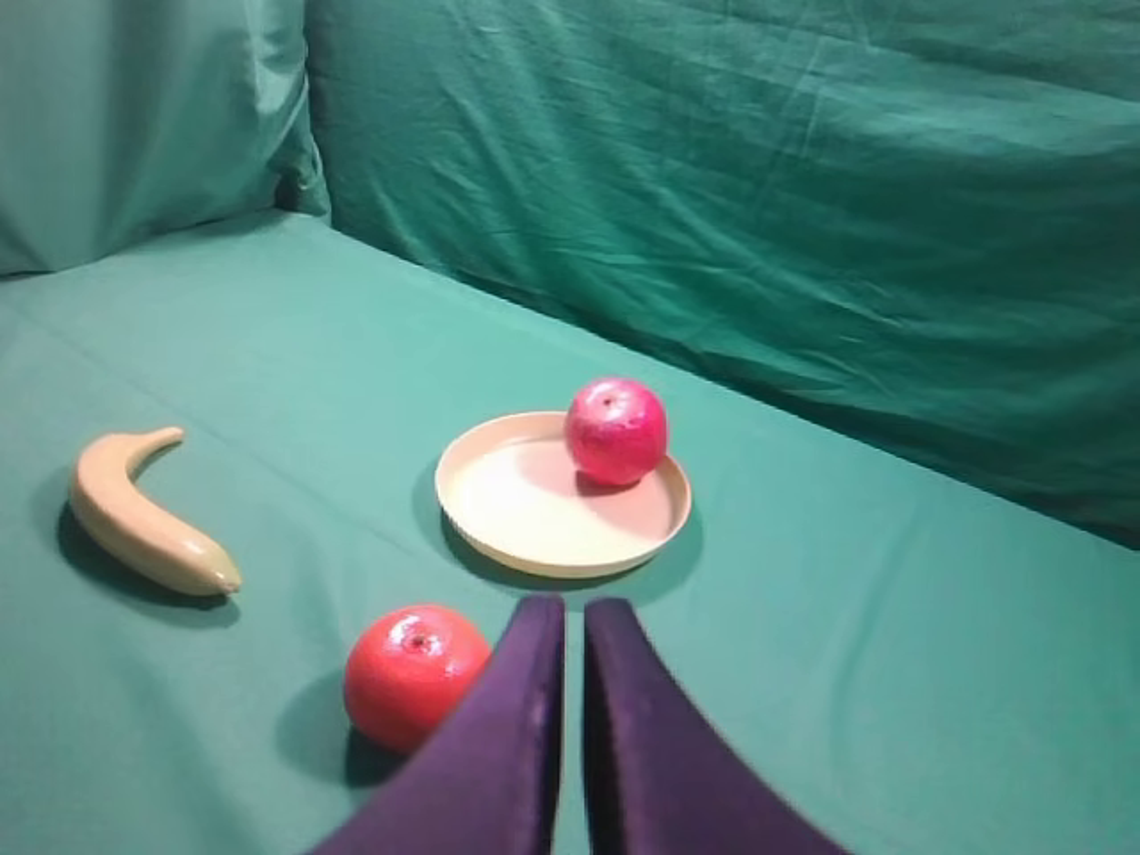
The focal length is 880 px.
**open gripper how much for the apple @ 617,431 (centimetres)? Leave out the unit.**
7.9

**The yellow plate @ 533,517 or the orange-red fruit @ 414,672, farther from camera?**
yellow plate

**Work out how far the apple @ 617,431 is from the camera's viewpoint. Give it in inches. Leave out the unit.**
25.3

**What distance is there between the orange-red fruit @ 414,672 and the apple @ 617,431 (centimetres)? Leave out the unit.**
26.7

